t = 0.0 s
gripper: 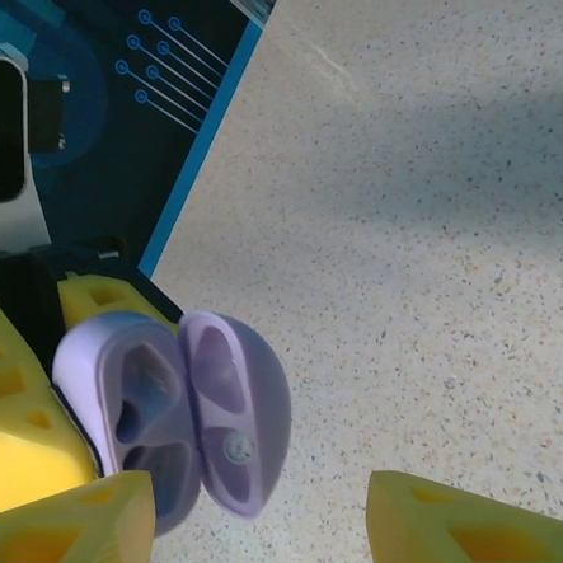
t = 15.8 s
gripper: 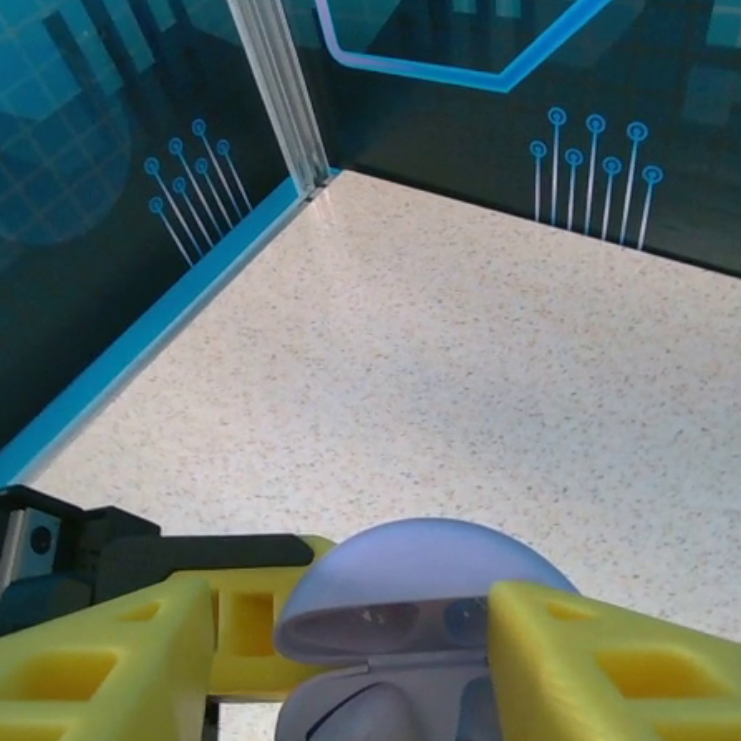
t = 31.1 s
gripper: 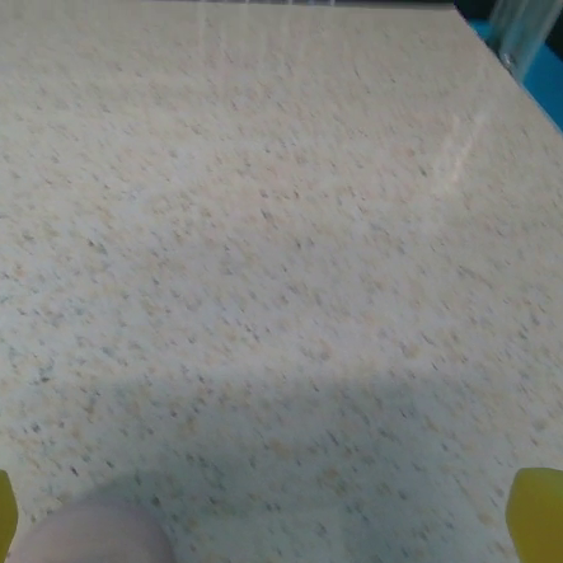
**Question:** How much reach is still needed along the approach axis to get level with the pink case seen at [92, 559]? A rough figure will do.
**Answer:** The pink case seen at [92, 559]: 1 inch.

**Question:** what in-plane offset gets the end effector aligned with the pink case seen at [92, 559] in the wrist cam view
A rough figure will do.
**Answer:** 2 inches to the left and 2 inches down should do it.

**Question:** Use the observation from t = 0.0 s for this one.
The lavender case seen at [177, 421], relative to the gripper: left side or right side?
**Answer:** My answer: left.

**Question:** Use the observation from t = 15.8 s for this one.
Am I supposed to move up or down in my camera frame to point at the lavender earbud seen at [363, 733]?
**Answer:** Needs to go down.

